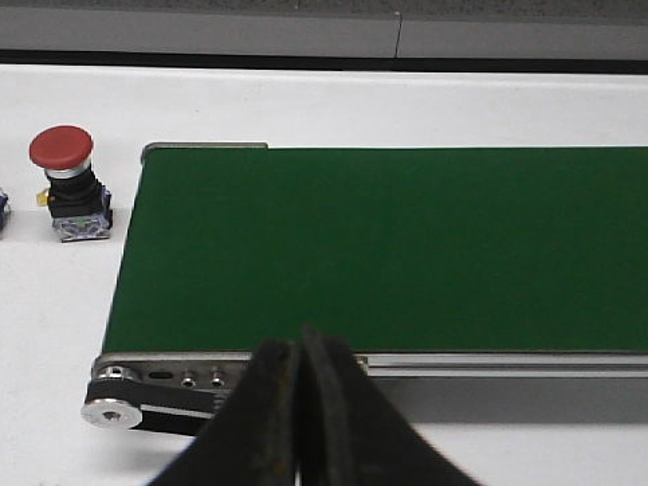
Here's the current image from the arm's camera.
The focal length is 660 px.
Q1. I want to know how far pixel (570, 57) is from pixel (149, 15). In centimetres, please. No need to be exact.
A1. 37 centimetres

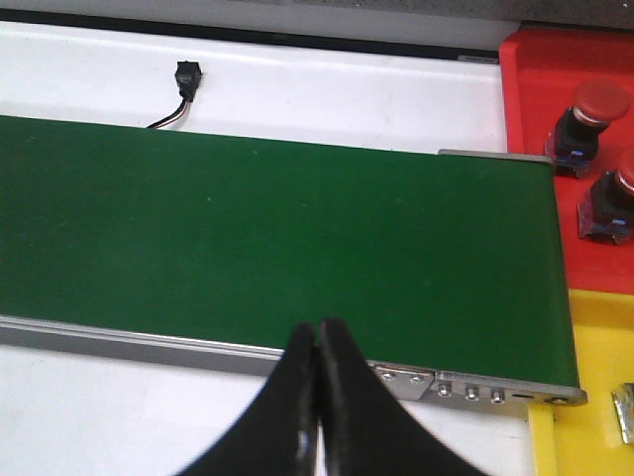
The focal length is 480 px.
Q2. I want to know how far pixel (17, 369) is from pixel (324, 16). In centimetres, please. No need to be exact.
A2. 39 centimetres

